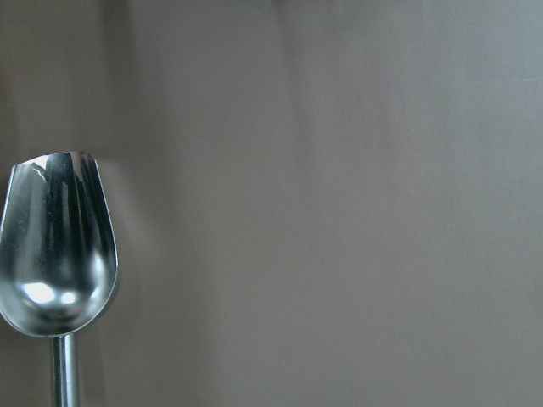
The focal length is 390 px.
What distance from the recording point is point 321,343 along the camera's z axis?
339mm

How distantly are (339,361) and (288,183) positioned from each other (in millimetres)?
160

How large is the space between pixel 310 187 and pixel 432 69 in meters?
0.146

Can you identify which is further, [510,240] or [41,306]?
[510,240]

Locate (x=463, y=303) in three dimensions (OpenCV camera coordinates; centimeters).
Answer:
(16.5, 8.8, 33.8)

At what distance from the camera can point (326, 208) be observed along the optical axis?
0.338 meters

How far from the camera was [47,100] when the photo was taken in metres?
0.337

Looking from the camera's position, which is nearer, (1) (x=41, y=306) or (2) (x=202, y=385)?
(1) (x=41, y=306)

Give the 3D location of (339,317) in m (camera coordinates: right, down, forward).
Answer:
(0.058, 0.100, 0.338)

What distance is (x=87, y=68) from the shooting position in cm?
33.7

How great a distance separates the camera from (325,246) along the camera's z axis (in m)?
0.338

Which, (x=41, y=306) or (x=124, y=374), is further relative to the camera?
(x=124, y=374)

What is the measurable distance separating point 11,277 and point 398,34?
0.373 metres

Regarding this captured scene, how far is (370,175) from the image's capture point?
33.7 centimetres

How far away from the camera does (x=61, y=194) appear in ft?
1.069

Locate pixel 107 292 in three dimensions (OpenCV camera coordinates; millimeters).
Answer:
(-132, 72, 315)

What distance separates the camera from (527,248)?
0.338 m

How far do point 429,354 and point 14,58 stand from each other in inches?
17.32

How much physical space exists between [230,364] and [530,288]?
0.878ft

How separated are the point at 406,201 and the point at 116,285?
0.249 meters

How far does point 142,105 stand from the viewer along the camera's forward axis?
1.106 feet
